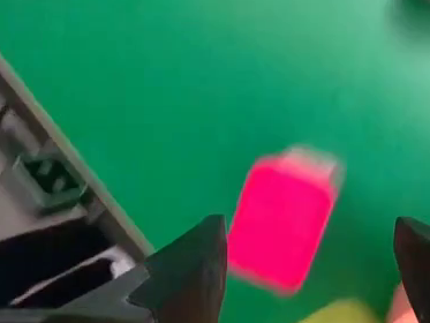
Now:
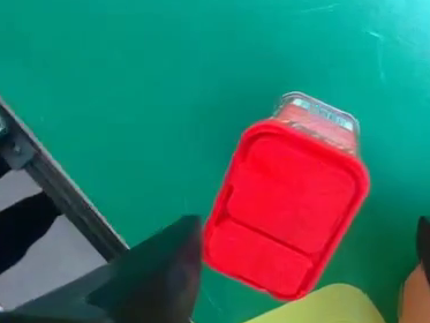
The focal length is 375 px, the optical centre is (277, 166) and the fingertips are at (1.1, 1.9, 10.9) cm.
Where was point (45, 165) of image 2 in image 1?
[113, 216]
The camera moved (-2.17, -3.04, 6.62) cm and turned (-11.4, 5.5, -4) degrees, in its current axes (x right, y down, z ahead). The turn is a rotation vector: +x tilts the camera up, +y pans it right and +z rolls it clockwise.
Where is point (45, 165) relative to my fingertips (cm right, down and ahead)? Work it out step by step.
In image 1: (113, 216)
Lens distortion: small
Without the rotation = (113, 216) rotated by (11.4, -5.5, 4) degrees = (68, 128)
Shift in y = 128 - 165 = -37 px
Pixels from centre = 128 - 166 = -38 px
Depth = (focal length * move down - pixels from centre * move ahead) / shift = (375 * (-3.04) - (-38) * 6.62) / (-37) = (-1140 - (-251.56)) / (-37) = -888.44 / (-37) = 24.0 cm
Right of the camera ≈ -15.0 cm
Down from the camera ≈ -0.1 cm
Offset = (right, down, depth) - fingertips = (-15.0, -0.1, 24.0) - (1.1, 1.9, 10.9) = (-16.1, -2.0, 13.1) cm
Would closing now pinch that exact spot? no
